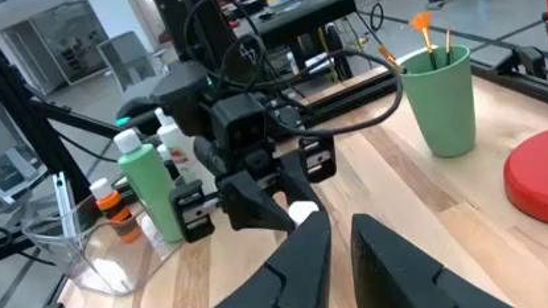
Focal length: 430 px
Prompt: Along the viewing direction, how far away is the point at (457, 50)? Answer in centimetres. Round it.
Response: 51

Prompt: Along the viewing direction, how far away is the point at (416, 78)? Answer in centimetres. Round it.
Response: 49

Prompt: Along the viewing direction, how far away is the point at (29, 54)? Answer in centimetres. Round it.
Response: 475

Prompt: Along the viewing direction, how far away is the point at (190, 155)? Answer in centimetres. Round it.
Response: 63

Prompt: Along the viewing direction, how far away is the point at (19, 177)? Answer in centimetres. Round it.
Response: 317

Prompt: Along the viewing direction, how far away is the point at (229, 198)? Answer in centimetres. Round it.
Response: 41

